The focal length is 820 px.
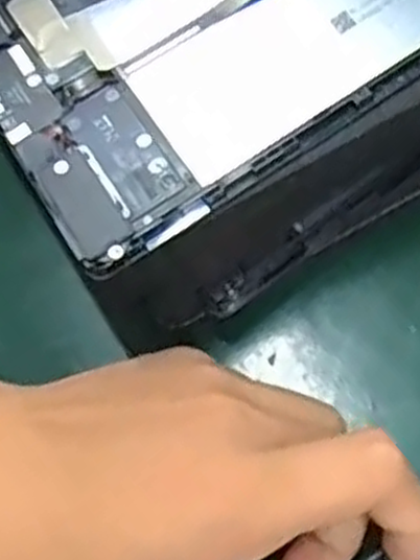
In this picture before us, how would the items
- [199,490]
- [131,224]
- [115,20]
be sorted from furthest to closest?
[115,20]
[131,224]
[199,490]

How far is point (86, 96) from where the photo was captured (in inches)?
10.98

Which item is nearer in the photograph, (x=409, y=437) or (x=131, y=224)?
(x=131, y=224)

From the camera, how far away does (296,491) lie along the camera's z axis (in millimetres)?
236

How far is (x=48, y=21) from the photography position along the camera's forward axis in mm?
295

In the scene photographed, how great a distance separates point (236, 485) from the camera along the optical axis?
0.779 ft

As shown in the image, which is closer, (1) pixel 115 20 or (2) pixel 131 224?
(2) pixel 131 224

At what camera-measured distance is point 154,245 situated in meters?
0.26

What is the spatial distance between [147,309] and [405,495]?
0.11 metres

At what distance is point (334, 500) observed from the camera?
9.30 inches

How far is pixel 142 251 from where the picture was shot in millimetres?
262

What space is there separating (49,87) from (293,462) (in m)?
0.15

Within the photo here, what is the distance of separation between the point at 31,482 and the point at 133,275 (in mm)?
68

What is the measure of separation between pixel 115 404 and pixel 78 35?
0.13 m

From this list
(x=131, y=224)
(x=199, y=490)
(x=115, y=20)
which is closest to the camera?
(x=199, y=490)

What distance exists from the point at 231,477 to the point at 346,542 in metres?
0.06

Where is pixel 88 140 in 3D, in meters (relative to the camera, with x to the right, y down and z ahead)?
(-0.041, -0.047, 0.273)

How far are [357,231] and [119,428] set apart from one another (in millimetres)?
128

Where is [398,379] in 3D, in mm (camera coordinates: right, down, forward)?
(72, 38, 315)

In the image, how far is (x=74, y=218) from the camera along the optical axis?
0.26 m

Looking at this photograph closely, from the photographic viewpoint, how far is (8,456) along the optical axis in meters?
0.25

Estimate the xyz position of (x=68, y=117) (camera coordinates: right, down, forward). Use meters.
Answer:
(-0.048, -0.055, 0.278)
